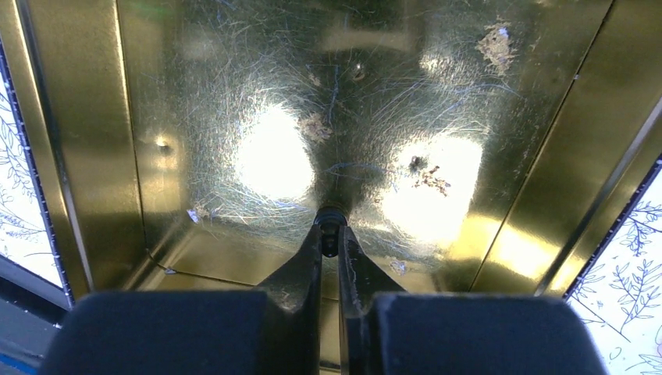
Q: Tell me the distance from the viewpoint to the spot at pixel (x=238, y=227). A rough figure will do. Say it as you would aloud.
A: one hundred sixty-seven millimetres
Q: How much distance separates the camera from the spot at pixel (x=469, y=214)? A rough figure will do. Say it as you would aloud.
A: one hundred fifty-four millimetres
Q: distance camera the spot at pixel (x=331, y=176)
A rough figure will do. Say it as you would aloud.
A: one hundred forty-nine millimetres
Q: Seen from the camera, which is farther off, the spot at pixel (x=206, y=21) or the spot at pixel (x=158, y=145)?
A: the spot at pixel (x=158, y=145)
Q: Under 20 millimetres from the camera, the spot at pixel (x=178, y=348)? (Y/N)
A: N
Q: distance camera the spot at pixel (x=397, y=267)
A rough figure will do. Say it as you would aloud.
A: one hundred seventy-two millimetres
